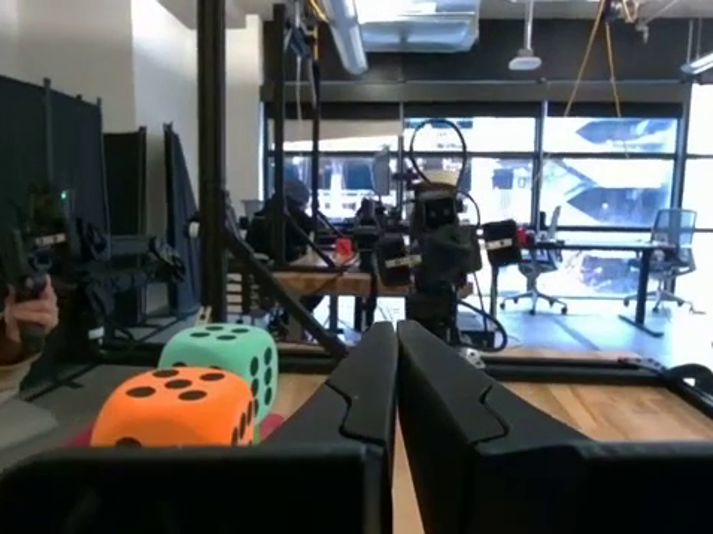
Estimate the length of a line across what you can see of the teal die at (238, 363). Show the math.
True span ~ 9.9 cm
Opposite edges: (181, 331), (276, 384)
Apparent span = sqrt((276 - 181)**2 + (384 - 331)**2) = 109 px
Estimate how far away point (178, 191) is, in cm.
359.5
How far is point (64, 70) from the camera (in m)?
3.369
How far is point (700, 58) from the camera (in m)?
4.229
